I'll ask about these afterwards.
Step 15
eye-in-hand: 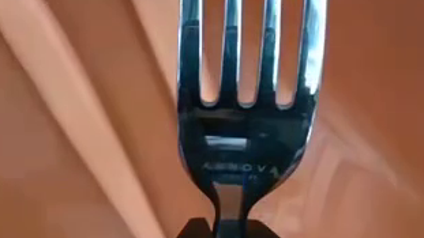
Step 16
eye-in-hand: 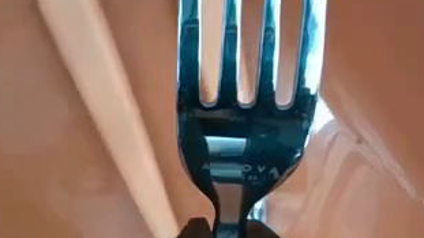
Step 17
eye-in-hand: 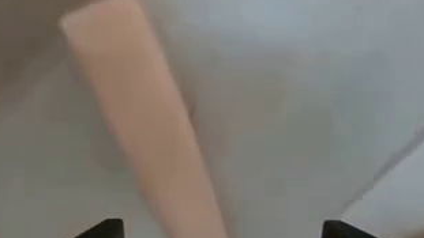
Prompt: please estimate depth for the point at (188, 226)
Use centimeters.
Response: 12.8 centimetres

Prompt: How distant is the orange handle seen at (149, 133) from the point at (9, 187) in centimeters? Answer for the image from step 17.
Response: 4.2 centimetres

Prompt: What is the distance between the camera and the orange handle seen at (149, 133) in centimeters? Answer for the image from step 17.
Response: 11.6 centimetres

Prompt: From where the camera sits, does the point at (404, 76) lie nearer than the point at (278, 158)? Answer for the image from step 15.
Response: no

